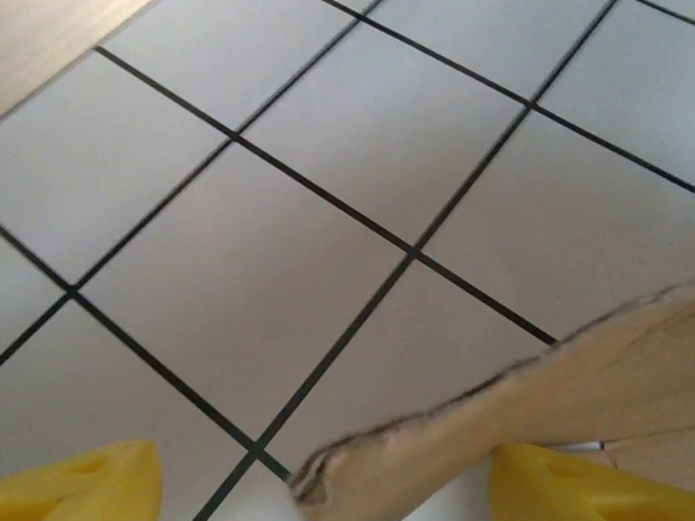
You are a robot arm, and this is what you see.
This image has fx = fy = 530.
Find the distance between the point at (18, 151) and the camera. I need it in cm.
The depth is 24 centimeters.

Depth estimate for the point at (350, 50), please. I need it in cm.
Looks like 27 centimeters.

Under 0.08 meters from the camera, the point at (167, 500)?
No

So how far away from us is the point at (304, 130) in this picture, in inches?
Its depth is about 10 inches.

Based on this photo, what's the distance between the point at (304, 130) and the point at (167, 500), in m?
Best guess: 0.17 meters.

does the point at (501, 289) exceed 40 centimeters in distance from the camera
No

